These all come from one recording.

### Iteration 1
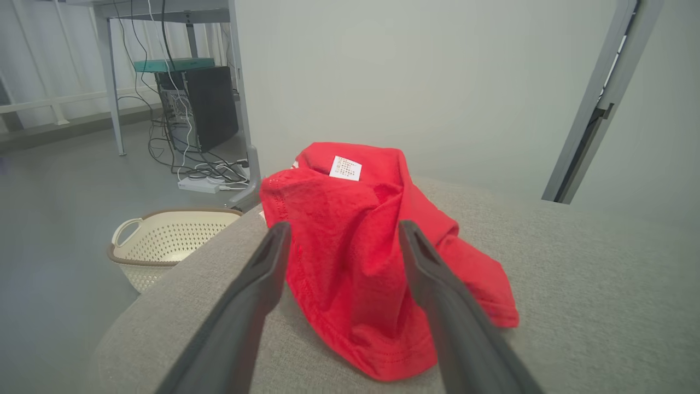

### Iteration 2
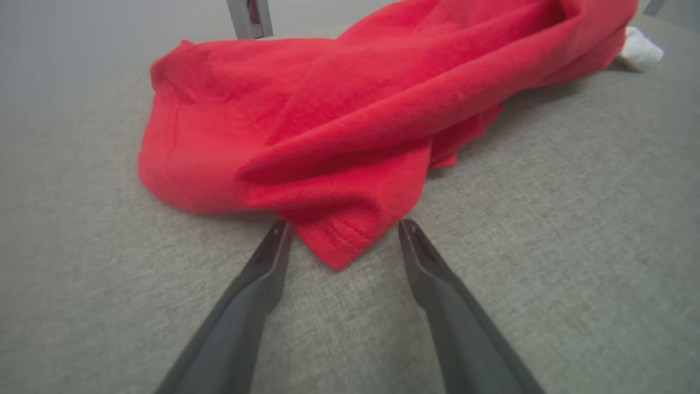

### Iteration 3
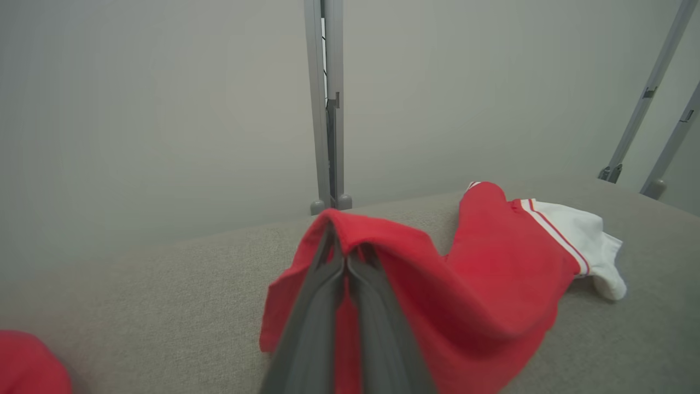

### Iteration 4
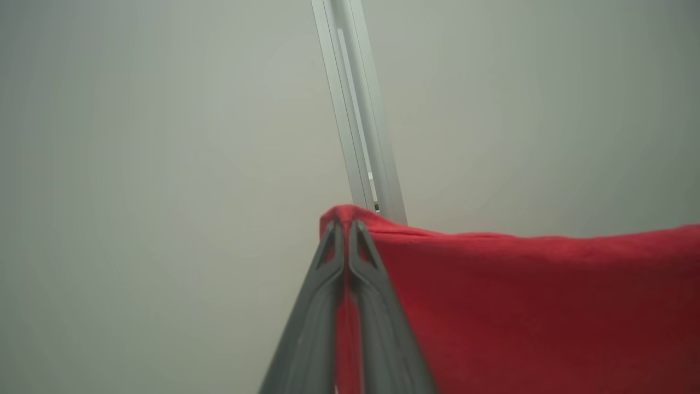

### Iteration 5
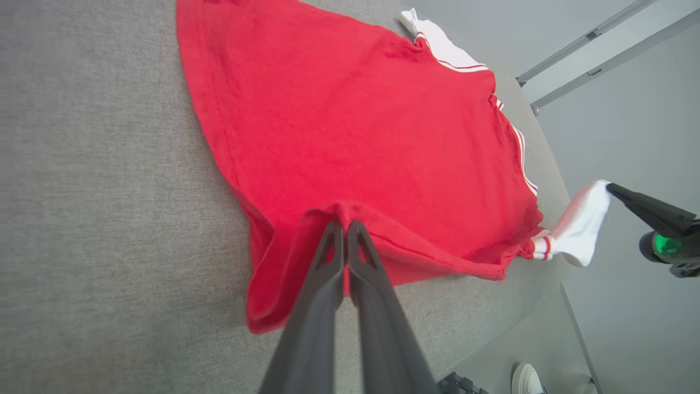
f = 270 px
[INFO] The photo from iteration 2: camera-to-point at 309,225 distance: 4.1 inches.
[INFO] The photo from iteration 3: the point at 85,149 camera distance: 19.7 inches.
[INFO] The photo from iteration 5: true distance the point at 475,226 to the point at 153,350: 11.5 inches.
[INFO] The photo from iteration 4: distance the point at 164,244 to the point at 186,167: 3.9 inches.
